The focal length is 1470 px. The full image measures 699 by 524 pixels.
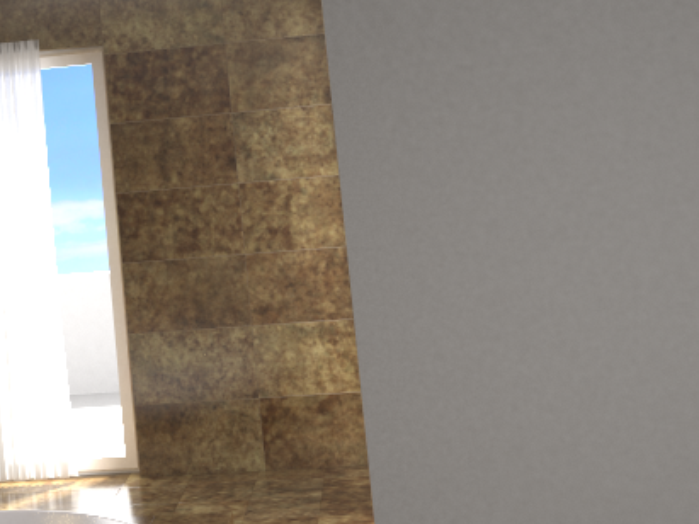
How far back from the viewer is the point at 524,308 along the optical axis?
12.2 feet

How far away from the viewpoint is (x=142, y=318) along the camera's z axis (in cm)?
761

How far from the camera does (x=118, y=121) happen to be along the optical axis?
296 inches

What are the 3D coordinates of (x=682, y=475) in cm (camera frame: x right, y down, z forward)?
(77, 48, 374)

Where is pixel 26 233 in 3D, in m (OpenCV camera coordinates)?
(-1.65, -0.13, 7.54)

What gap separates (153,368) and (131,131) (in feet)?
3.93

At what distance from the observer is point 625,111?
366 cm

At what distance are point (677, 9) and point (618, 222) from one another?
1.74 feet

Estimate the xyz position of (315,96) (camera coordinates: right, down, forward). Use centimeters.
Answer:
(-16, -83, 747)

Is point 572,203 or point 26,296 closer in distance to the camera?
point 572,203

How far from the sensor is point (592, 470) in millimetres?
3749

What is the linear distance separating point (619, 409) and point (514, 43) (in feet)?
2.94

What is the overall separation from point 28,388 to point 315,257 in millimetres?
1615

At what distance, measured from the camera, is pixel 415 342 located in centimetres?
373

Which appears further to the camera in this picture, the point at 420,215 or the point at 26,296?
the point at 26,296

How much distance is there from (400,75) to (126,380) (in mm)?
4415

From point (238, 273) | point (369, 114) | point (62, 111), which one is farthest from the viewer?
point (62, 111)

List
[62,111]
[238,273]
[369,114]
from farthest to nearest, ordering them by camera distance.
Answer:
[62,111]
[238,273]
[369,114]

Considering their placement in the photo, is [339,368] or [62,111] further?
[62,111]

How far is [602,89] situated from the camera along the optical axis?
365cm

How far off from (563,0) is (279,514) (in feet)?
12.3

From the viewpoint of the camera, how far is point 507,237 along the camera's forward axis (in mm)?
3695

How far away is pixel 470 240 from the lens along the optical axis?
370cm
